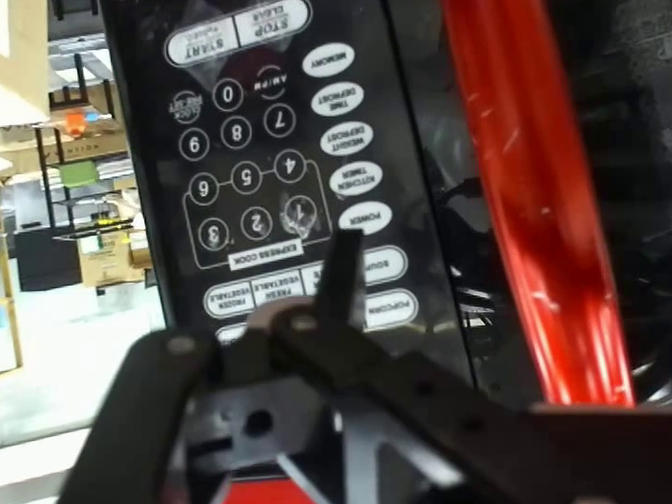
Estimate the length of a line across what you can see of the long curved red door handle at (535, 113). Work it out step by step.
True size: about 2.5 cm
Edges: (470, 130), (572, 105)
Size in the image = sqrt((572 - 470)^2 + (130 - 105)^2) = 105 px
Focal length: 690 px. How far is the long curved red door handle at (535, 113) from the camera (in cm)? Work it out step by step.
Distance = focal length * true size / size in the image = 690 * 2.5 / 105 = 16.4 cm
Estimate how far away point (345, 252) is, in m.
0.140
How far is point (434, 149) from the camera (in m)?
0.210
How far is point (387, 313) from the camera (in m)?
0.214
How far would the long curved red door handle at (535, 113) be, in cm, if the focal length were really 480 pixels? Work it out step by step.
Distance = focal length * true size / size in the image = 480 * 2.5 / 105 = 11.4 cm
